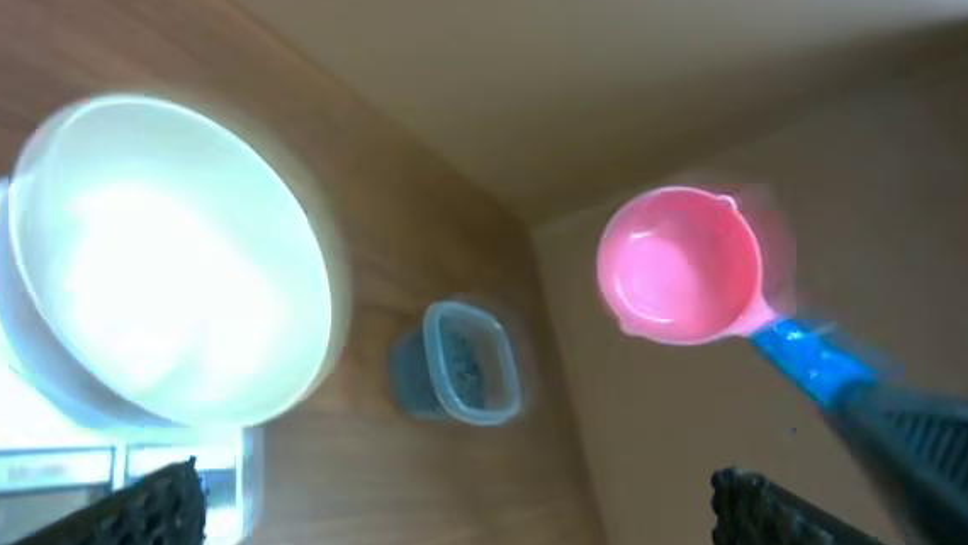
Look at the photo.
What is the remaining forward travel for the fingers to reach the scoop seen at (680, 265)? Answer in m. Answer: 0.183
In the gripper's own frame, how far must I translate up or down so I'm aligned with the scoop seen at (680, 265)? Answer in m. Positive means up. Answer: -0.033
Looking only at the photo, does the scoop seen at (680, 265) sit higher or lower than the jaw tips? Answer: higher
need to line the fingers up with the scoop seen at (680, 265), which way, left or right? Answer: right
